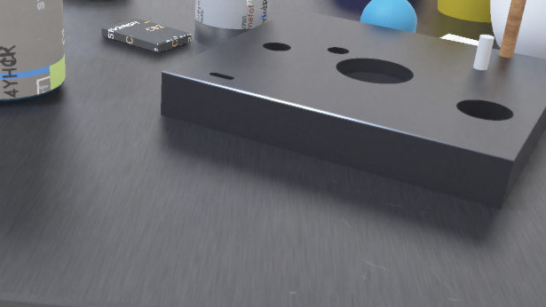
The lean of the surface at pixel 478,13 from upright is 9 deg.
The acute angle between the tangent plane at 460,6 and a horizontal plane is 81 deg.
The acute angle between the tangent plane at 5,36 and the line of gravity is 0 deg.
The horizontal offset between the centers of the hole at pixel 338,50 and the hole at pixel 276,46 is 37 millimeters.
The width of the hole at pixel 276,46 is 17 millimeters.
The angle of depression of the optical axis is 24 deg.
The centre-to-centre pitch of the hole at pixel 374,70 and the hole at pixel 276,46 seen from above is 64 millimeters.
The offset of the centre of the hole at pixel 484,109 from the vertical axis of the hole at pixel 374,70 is 72 millimeters.
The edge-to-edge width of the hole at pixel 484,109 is 29 millimeters.
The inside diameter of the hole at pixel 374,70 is 44 millimeters.
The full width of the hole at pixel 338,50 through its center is 13 millimeters.
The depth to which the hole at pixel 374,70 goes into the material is 9 millimeters.
